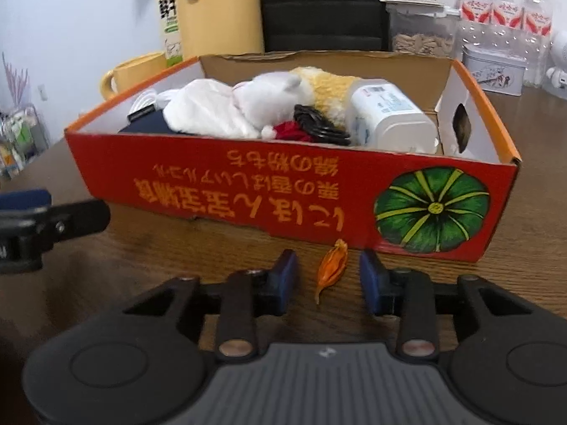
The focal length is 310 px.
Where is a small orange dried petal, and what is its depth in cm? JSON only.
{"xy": [332, 269], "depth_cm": 16.0}
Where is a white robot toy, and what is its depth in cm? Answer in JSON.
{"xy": [566, 61], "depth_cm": 41.9}
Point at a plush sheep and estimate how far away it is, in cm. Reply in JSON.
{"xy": [278, 99], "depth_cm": 23.4}
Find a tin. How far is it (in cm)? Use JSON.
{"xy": [495, 70], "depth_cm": 42.0}
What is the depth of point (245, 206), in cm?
18.0
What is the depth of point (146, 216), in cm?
21.0
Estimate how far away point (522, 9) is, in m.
0.414
